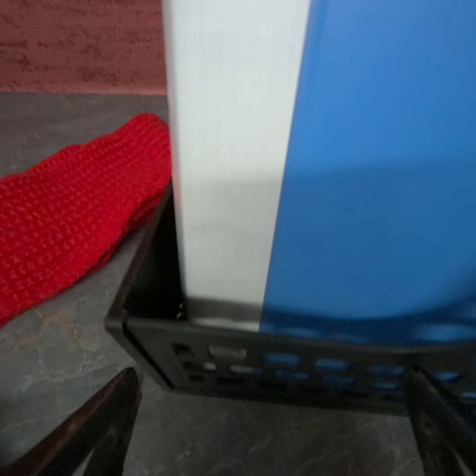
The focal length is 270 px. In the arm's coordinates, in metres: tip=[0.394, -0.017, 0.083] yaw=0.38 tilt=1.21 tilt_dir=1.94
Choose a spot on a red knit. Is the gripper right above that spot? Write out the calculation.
Red knit: at (0, 243)
Spot straight below the gripper: (264, 428)
Offset right in the image ≈ -0.173 m
Offset up in the image ≈ 0.083 m
Image right, in the arm's axes = (cos(yaw), sin(yaw)) = (cos(0.38), sin(0.38)) = (0.929, 0.371)
Image up, in the arm's axes = (-sin(yaw), cos(yaw)) = (-0.371, 0.929)
Move = offset right × image right + offset up × image up = -0.173 × (0.929, 0.371) + 0.083 × (-0.371, 0.929) = (-0.192, 0.013) m
Goal = tip + move = (0.394, -0.017) + (-0.192, 0.013) = (0.202, -0.004) m
Length of the move = √((-0.192)² + 0.013²) = 0.192 m
Lined up (within 0.02 m)? 0.192 ≥ 0.02, so no
